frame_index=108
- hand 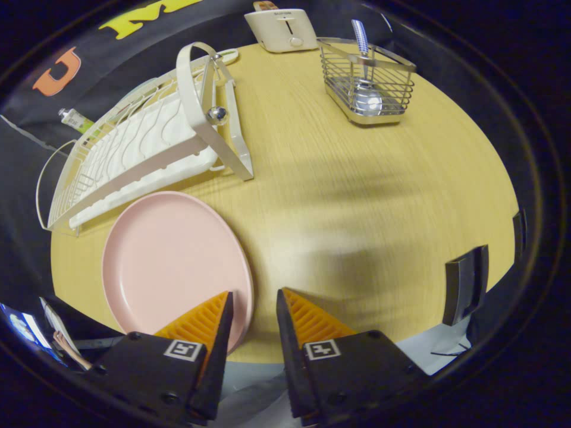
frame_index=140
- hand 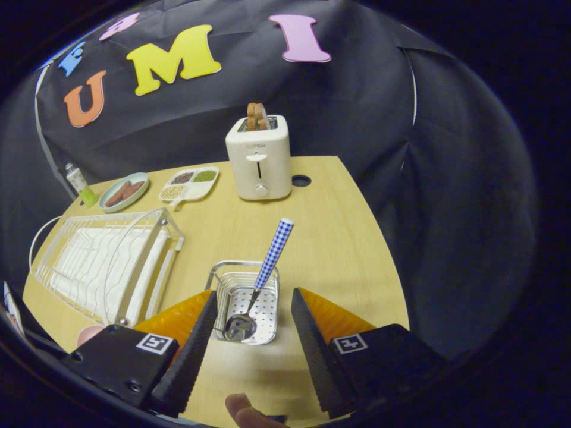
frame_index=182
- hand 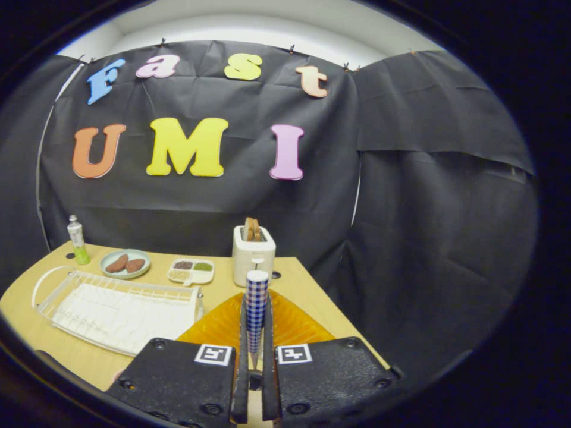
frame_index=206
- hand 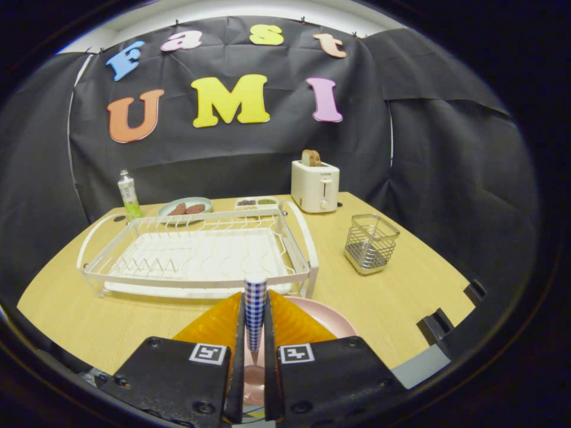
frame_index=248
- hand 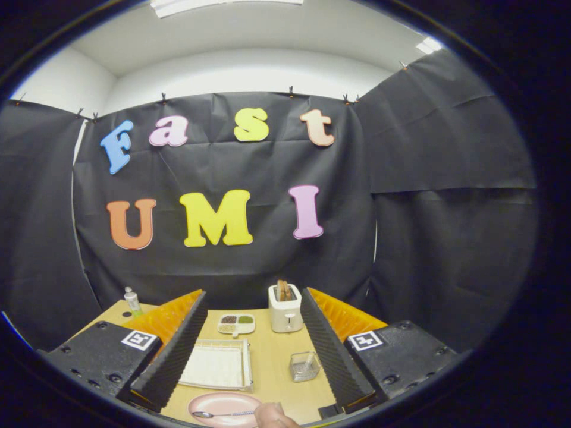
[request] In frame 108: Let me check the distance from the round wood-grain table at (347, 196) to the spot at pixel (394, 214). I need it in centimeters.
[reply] 5.1
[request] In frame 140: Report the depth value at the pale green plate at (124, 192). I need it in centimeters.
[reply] 45.4
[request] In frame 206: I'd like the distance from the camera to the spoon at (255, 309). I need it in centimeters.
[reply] 10.6
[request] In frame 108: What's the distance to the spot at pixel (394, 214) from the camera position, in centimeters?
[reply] 16.2
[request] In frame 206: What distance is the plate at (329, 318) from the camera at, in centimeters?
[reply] 23.6
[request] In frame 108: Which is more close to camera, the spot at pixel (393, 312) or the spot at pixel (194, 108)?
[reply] spot at pixel (194, 108)
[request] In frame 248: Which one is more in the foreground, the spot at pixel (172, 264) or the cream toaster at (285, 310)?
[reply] cream toaster at (285, 310)
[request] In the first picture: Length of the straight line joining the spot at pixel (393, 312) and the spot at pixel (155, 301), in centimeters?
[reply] 23.7
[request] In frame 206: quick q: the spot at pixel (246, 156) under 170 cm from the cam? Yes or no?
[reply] yes
